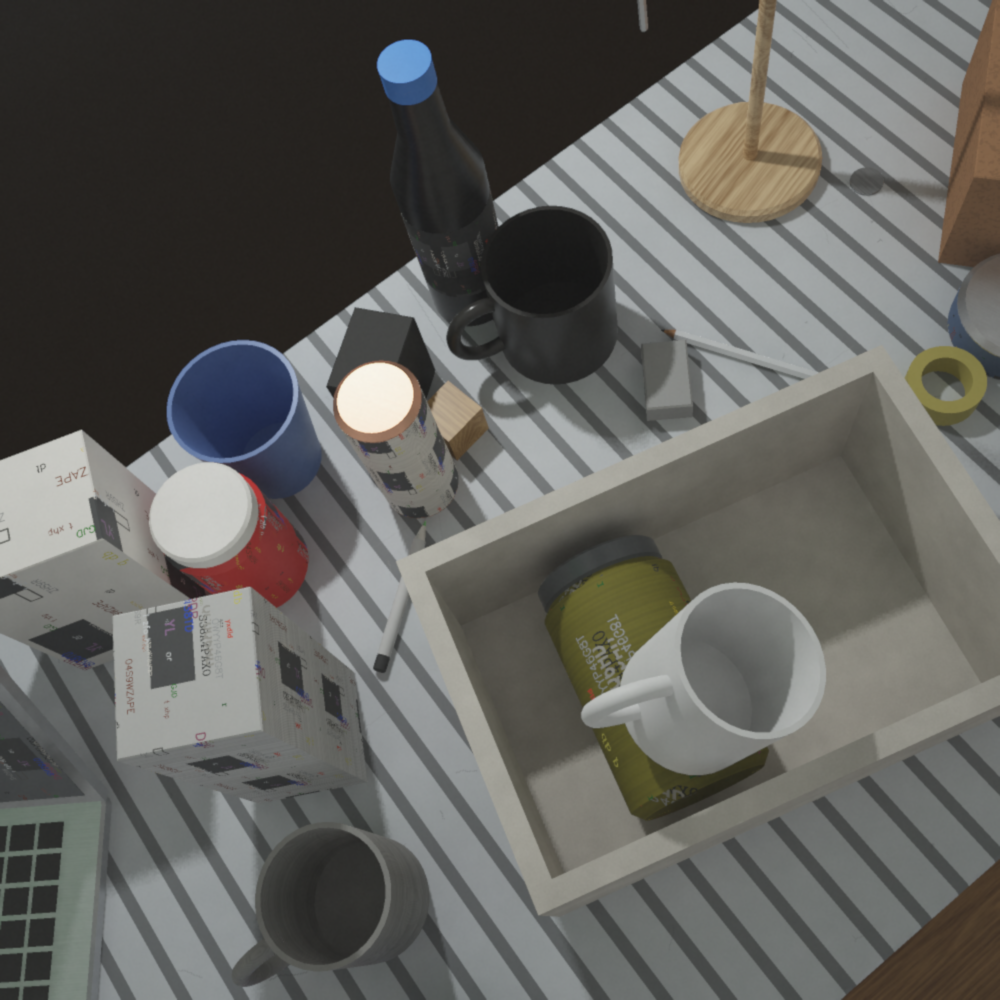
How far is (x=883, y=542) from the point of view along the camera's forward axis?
683 millimetres

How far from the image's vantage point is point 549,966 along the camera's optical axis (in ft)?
2.04

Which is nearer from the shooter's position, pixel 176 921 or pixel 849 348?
pixel 176 921

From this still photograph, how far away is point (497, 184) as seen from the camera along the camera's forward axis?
4.545 feet

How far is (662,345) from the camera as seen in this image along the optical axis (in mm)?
738

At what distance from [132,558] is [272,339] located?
762 mm

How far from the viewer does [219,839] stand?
0.68 meters

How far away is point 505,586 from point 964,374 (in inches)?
13.23

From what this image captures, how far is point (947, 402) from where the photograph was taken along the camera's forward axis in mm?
695

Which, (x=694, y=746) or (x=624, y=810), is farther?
(x=624, y=810)

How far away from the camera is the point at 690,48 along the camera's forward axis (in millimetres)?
1431

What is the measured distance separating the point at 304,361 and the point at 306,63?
0.41 metres

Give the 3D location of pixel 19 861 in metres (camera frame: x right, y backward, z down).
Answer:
(-0.302, -0.674, 0.227)

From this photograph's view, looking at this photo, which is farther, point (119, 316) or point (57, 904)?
point (119, 316)

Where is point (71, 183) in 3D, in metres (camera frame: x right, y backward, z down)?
(-0.392, -0.979, -0.289)

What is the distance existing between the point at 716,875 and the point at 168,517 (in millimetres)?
386

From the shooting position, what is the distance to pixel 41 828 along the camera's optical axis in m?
0.68
